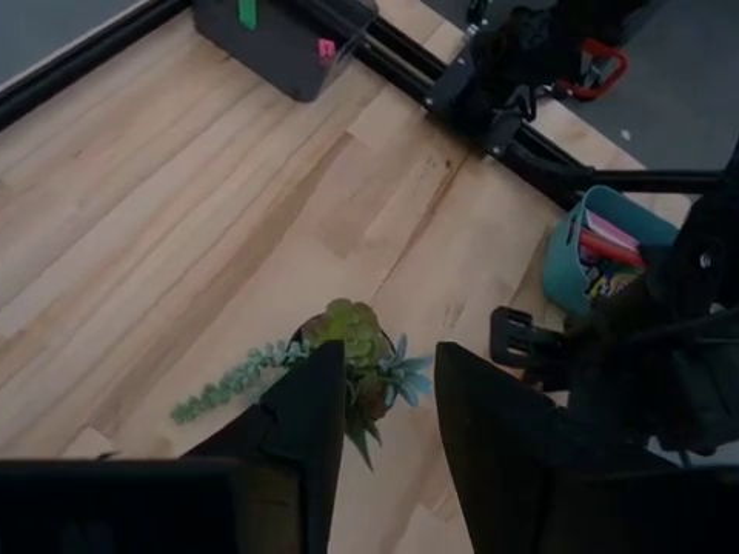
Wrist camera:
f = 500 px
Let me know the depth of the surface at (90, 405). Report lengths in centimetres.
About 39.9 cm.
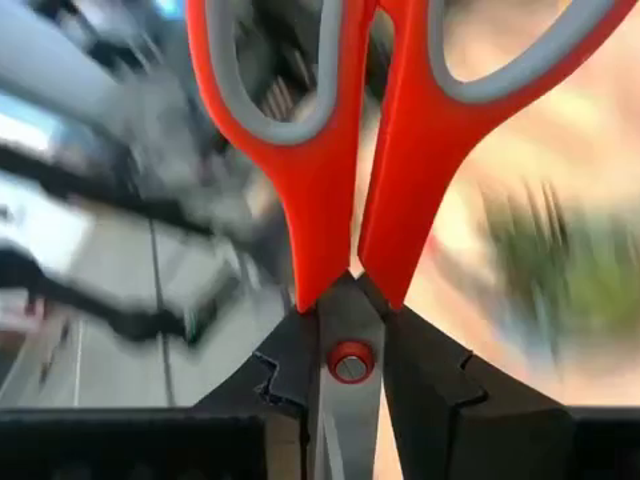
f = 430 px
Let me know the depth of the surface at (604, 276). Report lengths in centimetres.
About 31.4 cm.
